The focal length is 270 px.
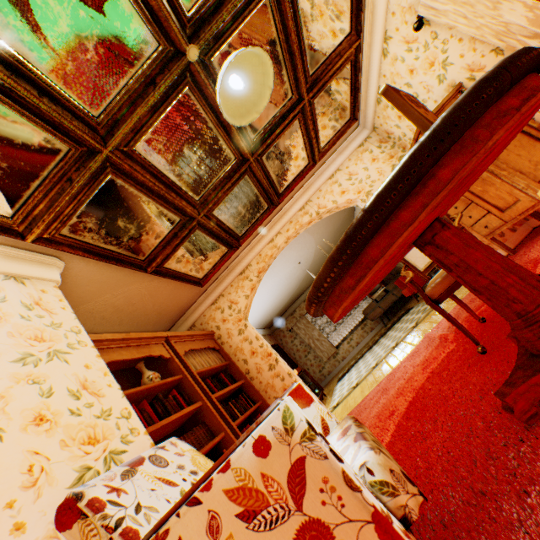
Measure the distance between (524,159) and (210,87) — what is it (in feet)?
10.7

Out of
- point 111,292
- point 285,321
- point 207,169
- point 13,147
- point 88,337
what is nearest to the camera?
point 13,147

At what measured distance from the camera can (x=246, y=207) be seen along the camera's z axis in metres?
4.16

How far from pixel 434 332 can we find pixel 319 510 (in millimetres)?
3731

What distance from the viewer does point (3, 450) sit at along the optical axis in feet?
4.14

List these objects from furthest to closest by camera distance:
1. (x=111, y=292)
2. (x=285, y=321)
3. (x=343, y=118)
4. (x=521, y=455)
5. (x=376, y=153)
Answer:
(x=285, y=321), (x=376, y=153), (x=343, y=118), (x=111, y=292), (x=521, y=455)

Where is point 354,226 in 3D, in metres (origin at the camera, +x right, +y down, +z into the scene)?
(0.31, -0.16, 1.00)

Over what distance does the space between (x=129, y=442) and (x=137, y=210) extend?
2.08 m

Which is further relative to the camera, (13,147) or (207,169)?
(207,169)

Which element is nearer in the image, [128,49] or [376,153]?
[128,49]

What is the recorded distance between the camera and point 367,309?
10086 mm

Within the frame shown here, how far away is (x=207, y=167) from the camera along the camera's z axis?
3.07 m

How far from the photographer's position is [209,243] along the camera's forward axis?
4.12 m

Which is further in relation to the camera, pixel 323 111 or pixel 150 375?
pixel 323 111

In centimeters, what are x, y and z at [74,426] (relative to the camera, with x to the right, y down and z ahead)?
(-114, 92, 158)

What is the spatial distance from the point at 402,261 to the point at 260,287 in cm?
463

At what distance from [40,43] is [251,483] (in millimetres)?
2451

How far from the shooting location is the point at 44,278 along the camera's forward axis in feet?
7.68

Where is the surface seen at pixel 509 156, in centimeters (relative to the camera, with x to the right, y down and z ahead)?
(254, -121, 287)

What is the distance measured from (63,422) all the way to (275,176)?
369 cm

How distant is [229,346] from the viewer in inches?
193

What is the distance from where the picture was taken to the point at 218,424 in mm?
3115

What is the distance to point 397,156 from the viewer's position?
4.74m
